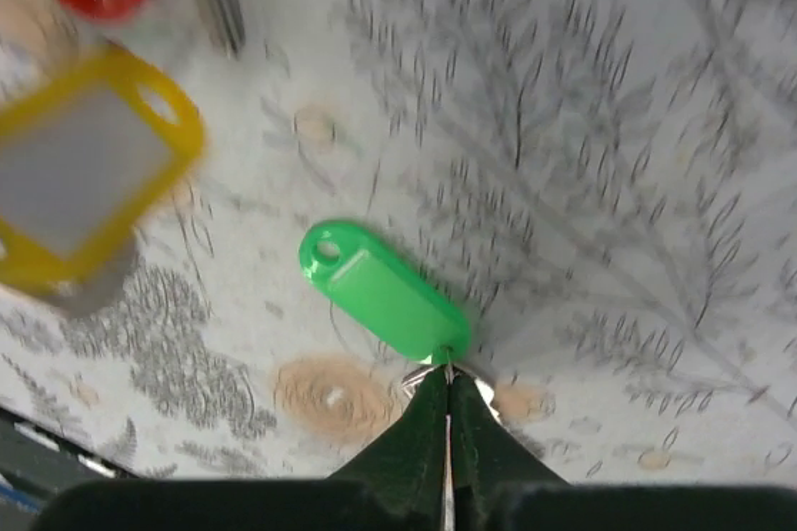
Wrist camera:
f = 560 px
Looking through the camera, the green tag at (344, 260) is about 13 cm away.
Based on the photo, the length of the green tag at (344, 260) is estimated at 5 cm.
